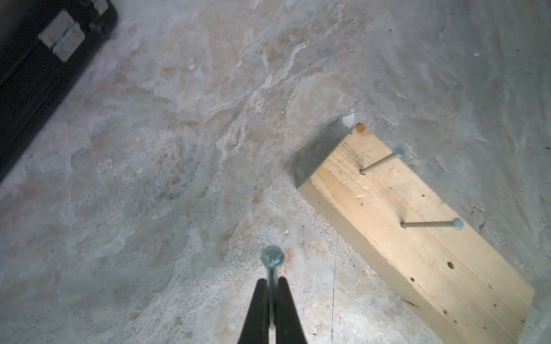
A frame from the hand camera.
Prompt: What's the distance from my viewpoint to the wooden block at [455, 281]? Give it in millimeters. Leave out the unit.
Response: 157

